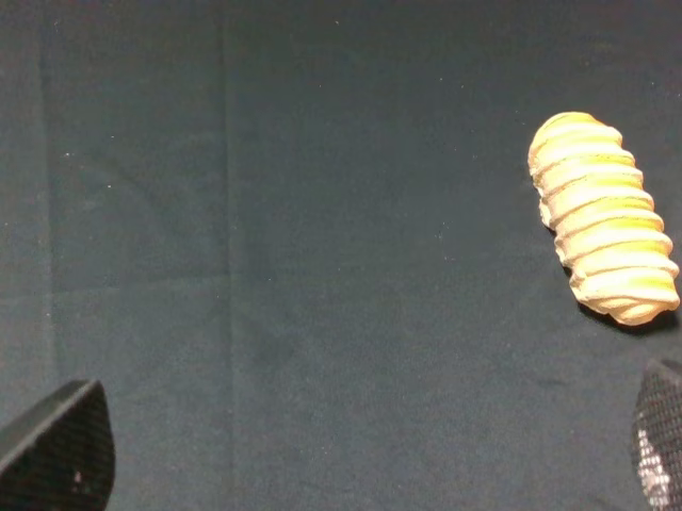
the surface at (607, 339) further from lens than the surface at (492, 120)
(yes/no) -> no
